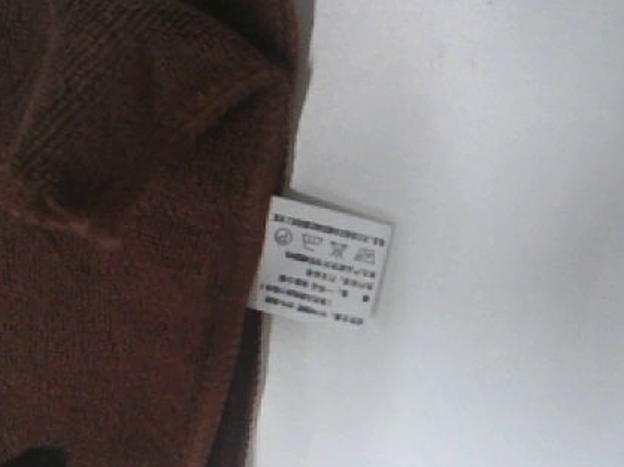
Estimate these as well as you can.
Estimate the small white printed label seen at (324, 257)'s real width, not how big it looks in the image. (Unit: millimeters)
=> The breadth of the small white printed label seen at (324, 257) is about 26 millimeters.
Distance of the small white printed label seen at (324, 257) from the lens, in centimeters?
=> From the viewpoint of this photo, the small white printed label seen at (324, 257) is 16.0 centimeters away.
